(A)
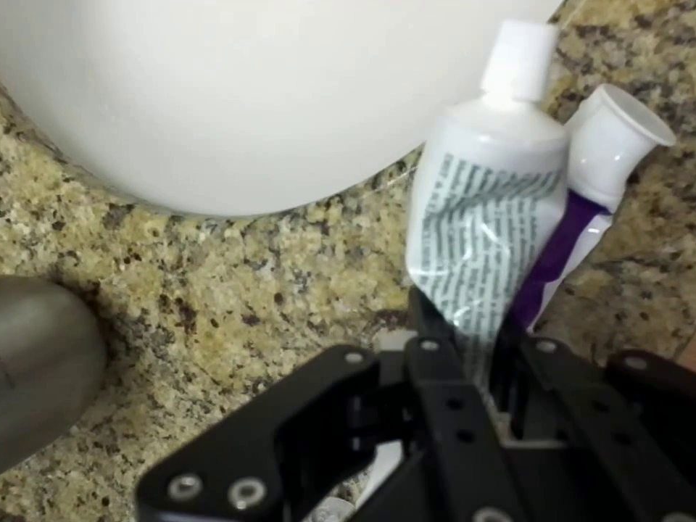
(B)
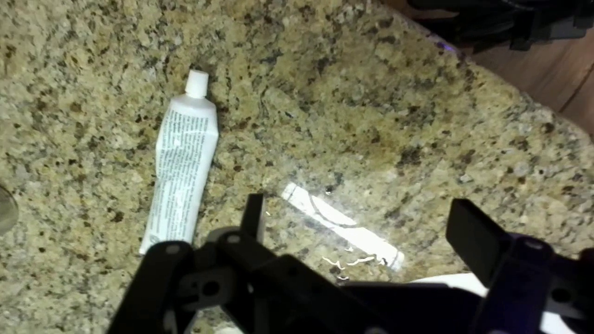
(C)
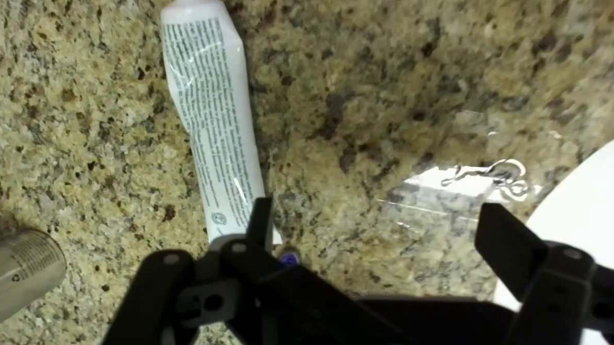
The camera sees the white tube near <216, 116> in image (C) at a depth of 0.219 meters.
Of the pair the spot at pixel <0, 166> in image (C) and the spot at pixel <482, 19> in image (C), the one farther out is the spot at pixel <0, 166> in image (C).
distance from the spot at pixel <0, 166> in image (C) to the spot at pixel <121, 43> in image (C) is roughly 0.150 meters
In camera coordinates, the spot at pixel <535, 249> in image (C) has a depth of 0.124 meters.
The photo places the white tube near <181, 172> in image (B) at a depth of 0.282 meters.
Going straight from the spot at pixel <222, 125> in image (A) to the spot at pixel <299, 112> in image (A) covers 0.041 meters.
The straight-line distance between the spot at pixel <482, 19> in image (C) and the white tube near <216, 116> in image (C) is 0.154 meters.
